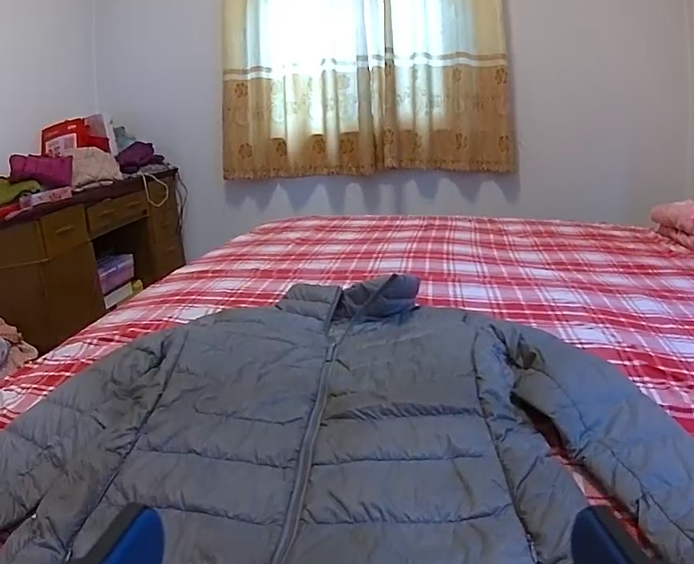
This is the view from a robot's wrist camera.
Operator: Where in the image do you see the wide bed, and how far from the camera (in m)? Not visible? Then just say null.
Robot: (x=656, y=335), 0.6 m
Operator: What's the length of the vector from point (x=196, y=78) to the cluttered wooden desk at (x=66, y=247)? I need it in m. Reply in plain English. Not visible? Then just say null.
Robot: The 3D distance between point (x=196, y=78) and the cluttered wooden desk at (x=66, y=247) comes to 1.2 m.
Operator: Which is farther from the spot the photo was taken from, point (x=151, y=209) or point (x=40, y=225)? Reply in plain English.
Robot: Measured from the camera, the farther of point (x=151, y=209) and point (x=40, y=225) is point (x=151, y=209).
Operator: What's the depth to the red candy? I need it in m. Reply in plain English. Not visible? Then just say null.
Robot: null
